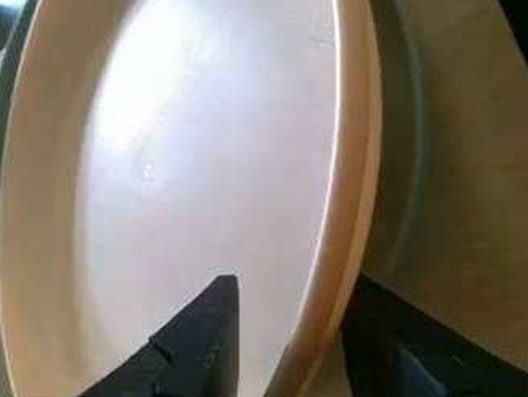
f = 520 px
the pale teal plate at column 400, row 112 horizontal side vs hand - Right.
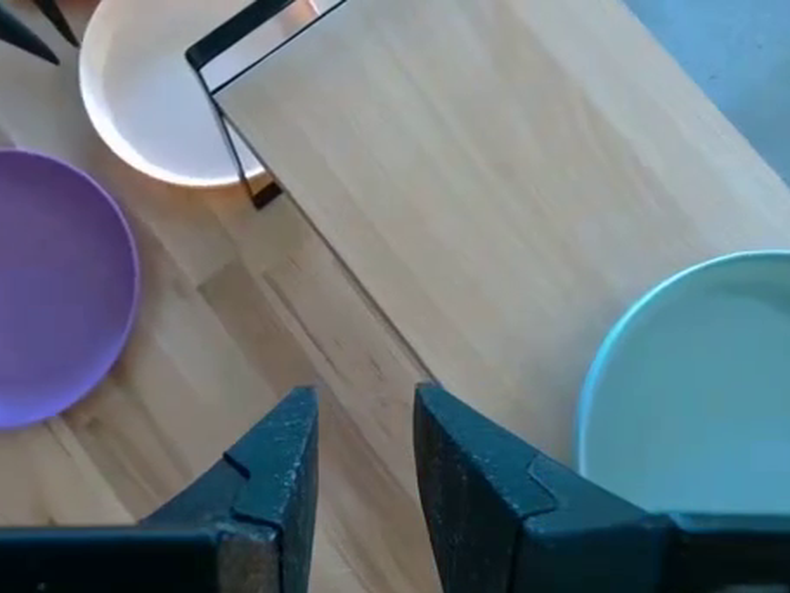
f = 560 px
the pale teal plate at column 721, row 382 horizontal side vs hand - Right.
